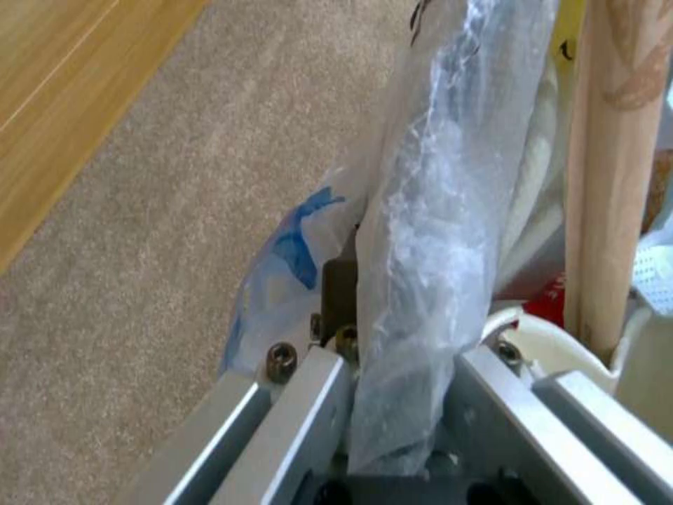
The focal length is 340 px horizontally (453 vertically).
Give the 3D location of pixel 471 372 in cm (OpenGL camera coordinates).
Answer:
(3.3, -2.1, -8.3)

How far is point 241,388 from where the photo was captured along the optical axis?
85 millimetres

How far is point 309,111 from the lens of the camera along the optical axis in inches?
18.19

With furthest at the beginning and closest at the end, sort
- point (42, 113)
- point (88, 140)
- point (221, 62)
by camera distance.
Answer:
point (221, 62)
point (88, 140)
point (42, 113)

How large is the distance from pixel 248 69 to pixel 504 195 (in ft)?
1.466

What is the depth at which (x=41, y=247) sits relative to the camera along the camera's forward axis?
36.3 cm

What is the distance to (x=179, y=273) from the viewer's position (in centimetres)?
37.4

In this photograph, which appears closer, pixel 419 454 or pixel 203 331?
pixel 419 454

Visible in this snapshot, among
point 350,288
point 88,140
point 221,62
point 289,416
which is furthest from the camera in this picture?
point 221,62

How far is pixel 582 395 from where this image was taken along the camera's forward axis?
0.259ft

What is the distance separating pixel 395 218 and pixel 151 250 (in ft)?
1.196

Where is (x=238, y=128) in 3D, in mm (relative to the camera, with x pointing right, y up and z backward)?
(-125, 124, -440)

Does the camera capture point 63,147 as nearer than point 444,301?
No

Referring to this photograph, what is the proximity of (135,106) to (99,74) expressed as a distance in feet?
0.179

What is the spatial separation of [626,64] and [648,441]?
7.0cm

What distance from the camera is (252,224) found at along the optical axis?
1.318 feet

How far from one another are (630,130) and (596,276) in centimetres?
4.3

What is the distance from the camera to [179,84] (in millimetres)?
449

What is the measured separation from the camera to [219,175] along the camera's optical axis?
41.6cm

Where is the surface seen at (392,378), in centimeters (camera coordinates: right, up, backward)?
(1.4, -2.3, -8.4)

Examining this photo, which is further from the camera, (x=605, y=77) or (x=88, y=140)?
(x=88, y=140)

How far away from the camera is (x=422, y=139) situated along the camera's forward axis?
88 mm

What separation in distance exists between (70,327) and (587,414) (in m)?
0.423
